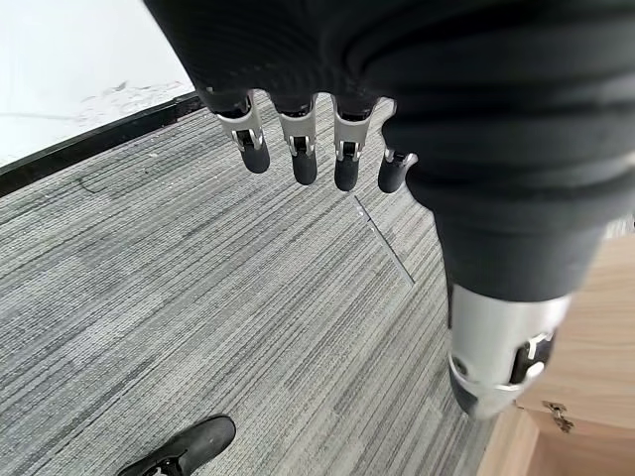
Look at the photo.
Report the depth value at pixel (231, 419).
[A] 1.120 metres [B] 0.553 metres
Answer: [B] 0.553 metres
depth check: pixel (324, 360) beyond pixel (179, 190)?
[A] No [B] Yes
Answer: [B] Yes
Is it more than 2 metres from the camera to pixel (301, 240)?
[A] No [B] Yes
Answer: [A] No
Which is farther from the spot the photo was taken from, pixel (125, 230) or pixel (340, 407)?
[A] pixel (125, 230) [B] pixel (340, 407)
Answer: [B] pixel (340, 407)
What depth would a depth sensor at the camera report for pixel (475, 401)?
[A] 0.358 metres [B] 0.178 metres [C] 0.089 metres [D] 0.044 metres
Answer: [C] 0.089 metres
